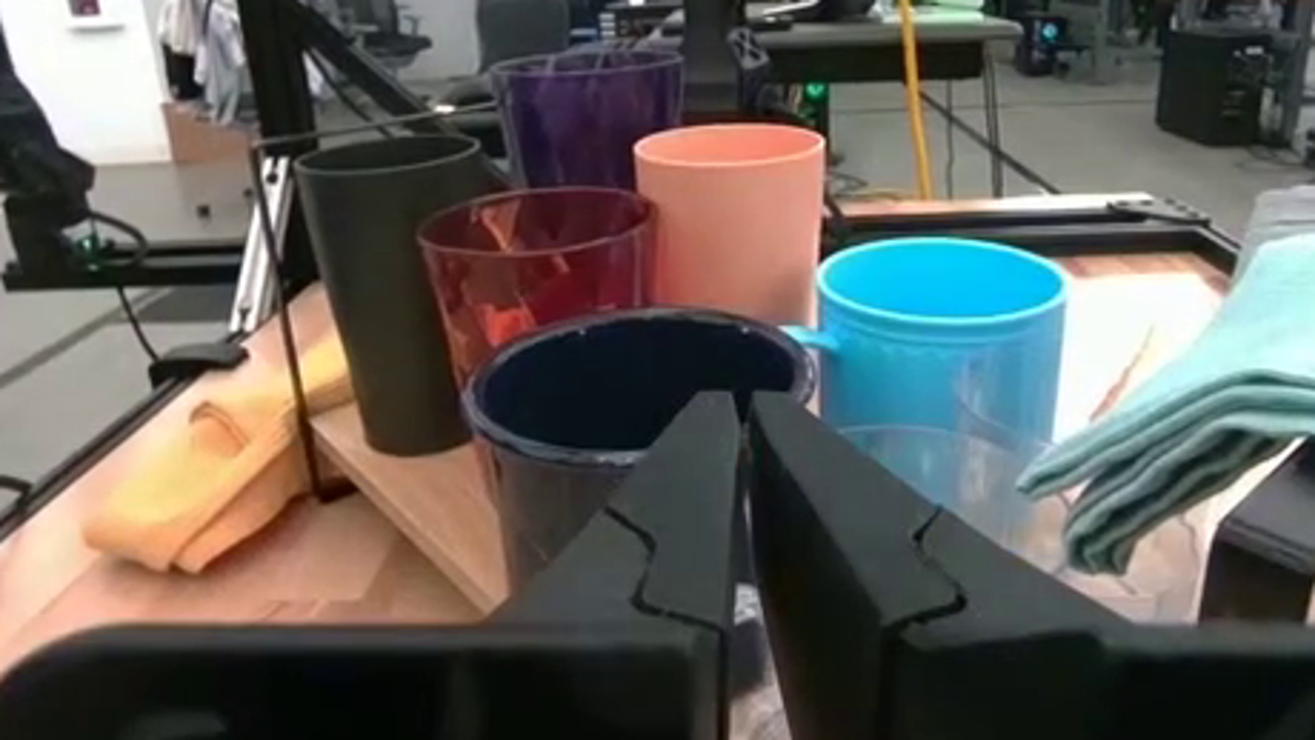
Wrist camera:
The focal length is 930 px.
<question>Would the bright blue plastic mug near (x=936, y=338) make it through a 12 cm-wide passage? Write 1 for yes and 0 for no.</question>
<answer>1</answer>
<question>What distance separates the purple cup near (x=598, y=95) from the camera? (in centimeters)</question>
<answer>I'd estimate 40.1 cm.</answer>
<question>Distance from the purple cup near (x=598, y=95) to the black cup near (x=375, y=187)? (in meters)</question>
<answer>About 0.101 m.</answer>
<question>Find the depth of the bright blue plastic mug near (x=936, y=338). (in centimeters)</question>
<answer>The camera is 29.3 cm from the bright blue plastic mug near (x=936, y=338).</answer>
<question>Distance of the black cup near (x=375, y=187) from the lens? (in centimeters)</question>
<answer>That's 36.8 cm.</answer>
